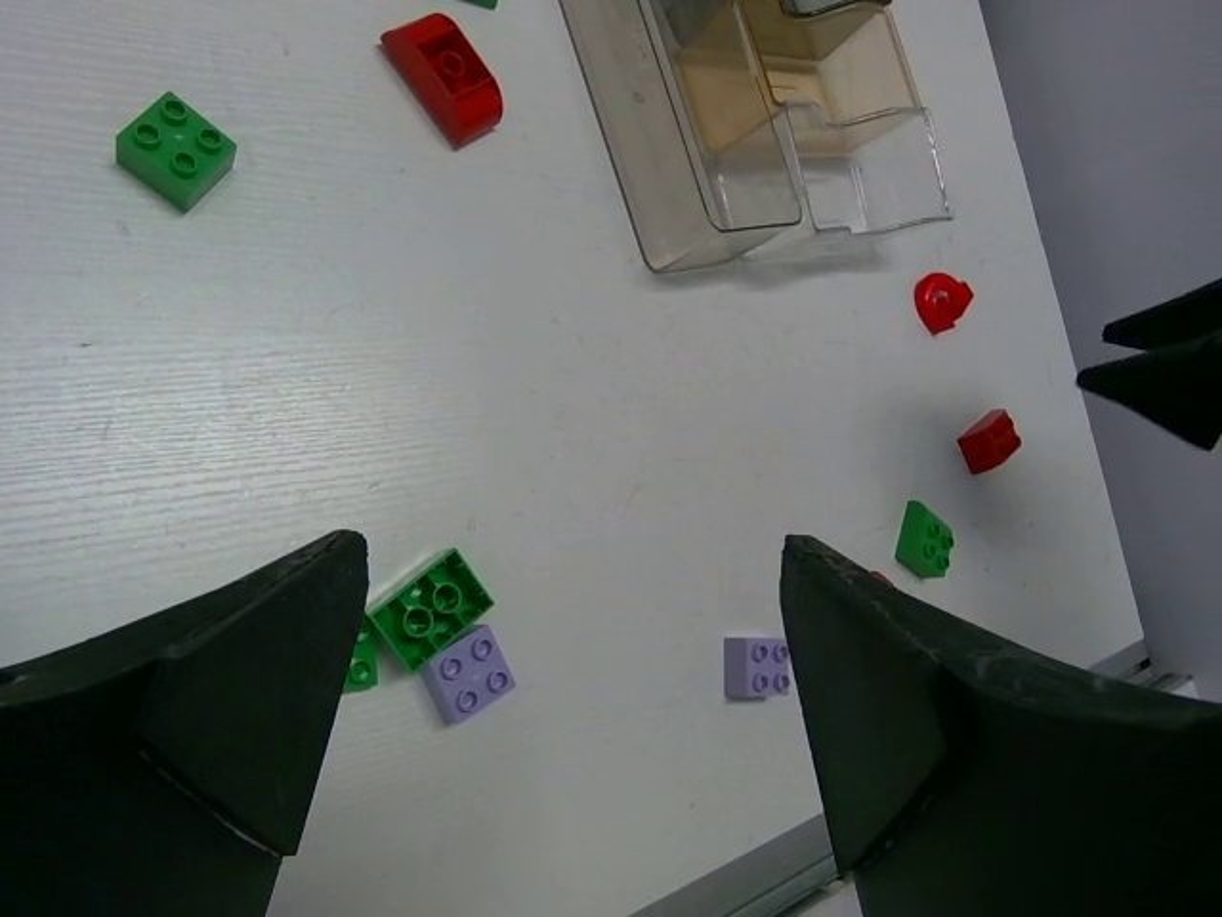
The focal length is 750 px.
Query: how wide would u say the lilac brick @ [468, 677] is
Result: 3.4 cm.
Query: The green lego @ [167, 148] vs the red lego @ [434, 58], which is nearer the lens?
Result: The green lego.
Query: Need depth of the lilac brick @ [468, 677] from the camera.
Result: 32.6 cm.
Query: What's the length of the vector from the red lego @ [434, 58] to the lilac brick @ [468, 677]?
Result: 30.7 cm.
